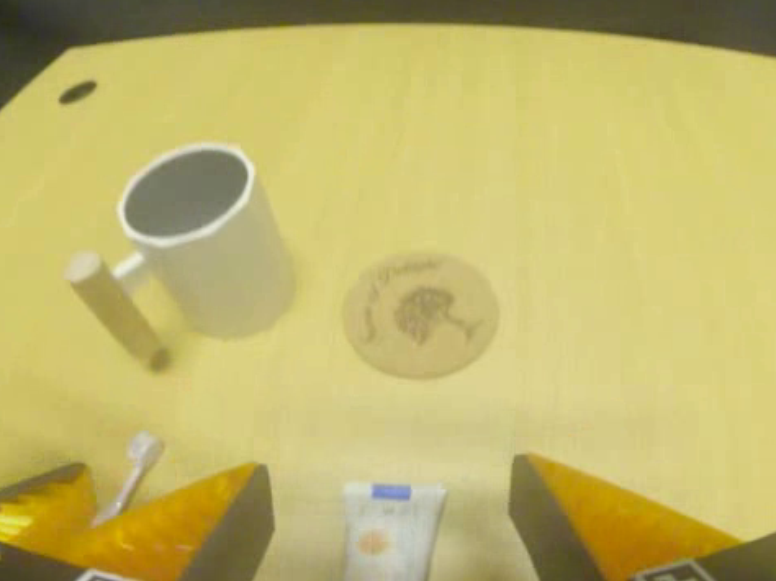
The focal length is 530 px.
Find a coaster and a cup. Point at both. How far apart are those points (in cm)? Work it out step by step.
Coaster: at (418, 310), depth ≈ 31.2 cm
Cup: at (192, 208), depth ≈ 31.1 cm
Gap in the image plane ≈ 15.5 cm
Depth gap = 31.2 − 31.1 = 0.1 cm
Straight-line distance = √(gap in the image plane² + depth gap²) = √(15.5² + 0.1²) = 15.5 cm
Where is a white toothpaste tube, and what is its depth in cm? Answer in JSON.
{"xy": [395, 511], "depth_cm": 20.9}
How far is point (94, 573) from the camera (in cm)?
6.6
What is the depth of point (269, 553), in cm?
21.3
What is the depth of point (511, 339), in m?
0.297
